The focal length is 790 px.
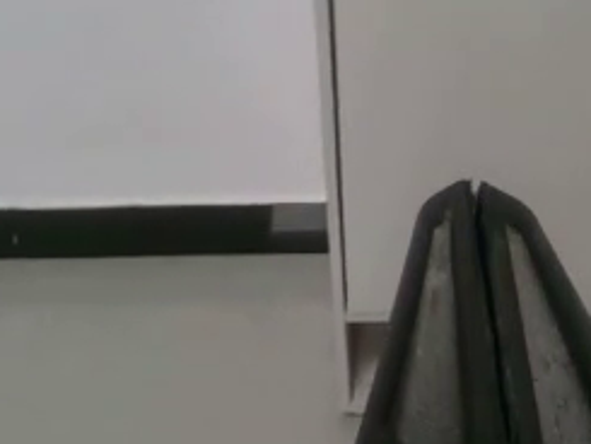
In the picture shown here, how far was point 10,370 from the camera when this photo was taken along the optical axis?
0.96 meters

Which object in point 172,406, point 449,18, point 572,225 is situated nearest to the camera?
point 449,18

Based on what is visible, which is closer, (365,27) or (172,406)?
(365,27)

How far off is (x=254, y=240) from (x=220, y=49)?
0.26m

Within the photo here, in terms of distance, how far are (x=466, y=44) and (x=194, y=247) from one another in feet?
1.90

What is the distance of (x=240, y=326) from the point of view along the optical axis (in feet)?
3.20

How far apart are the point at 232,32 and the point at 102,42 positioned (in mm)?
145

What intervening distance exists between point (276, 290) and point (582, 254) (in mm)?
426

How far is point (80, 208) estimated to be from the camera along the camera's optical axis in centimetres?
104.4

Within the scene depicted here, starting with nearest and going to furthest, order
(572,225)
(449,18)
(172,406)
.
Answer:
1. (449,18)
2. (572,225)
3. (172,406)

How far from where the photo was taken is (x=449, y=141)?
62.5 centimetres

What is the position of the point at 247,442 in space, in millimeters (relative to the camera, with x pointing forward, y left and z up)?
(852, 50, -237)

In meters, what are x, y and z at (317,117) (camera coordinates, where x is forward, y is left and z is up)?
(0.940, -0.028, 0.124)

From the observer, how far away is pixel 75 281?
3.451 ft

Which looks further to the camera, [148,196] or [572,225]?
[148,196]

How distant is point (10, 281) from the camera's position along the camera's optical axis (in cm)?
106.2

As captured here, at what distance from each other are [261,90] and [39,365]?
41.3 cm

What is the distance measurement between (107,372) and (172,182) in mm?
246

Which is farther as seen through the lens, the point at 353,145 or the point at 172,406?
the point at 172,406

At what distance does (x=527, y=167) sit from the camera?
2.109 ft

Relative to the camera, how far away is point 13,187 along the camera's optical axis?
1.04 metres

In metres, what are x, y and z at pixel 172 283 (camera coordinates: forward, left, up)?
(1.034, 0.154, -0.079)

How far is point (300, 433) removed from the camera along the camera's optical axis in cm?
85.4
